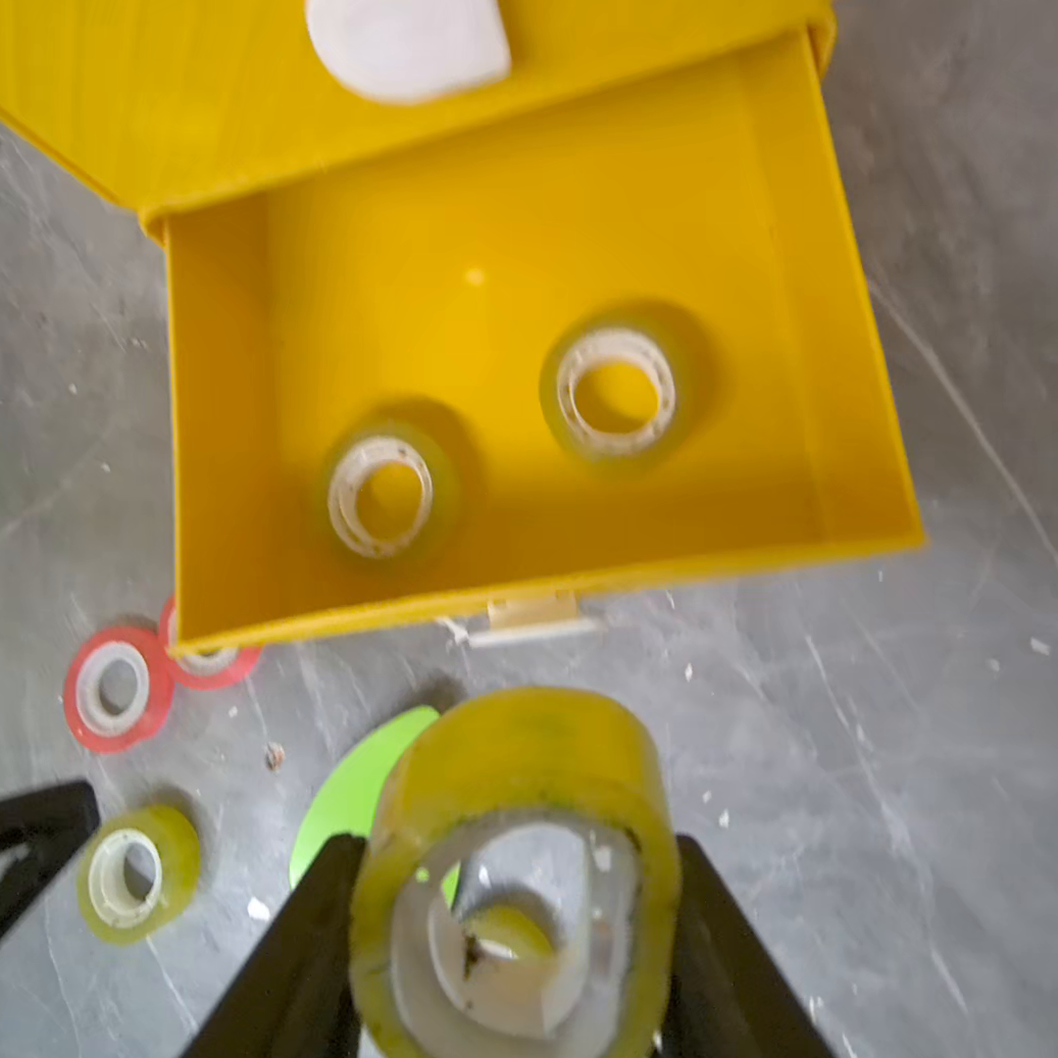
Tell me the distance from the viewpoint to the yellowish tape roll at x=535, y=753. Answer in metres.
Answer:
0.08 m, roughly.
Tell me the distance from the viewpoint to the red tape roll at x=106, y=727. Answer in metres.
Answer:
0.32 m, roughly.
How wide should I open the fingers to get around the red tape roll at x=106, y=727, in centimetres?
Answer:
Roughly 5 cm.
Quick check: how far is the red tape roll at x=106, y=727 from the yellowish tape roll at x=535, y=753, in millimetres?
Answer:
Just about 310 mm.
